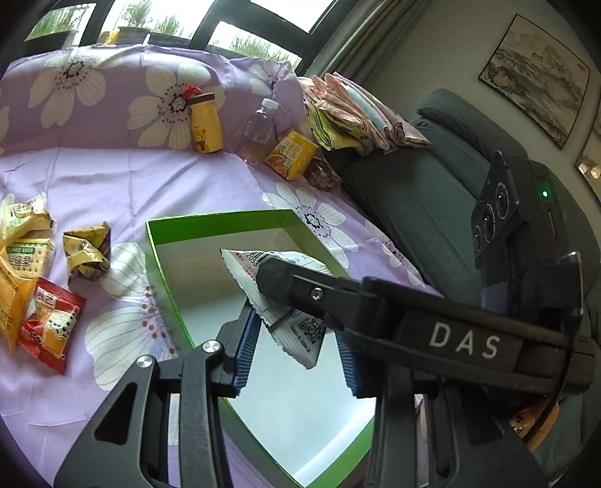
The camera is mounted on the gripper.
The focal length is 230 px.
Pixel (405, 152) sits 73.8 cm from the camera.
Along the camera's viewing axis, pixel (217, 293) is 25.5 cm out.
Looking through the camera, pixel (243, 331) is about 8.9 cm away.
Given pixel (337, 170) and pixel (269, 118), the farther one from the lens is pixel (337, 170).
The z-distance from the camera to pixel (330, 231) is 52.3 cm.
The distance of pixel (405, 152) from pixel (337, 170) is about 27.0 cm.
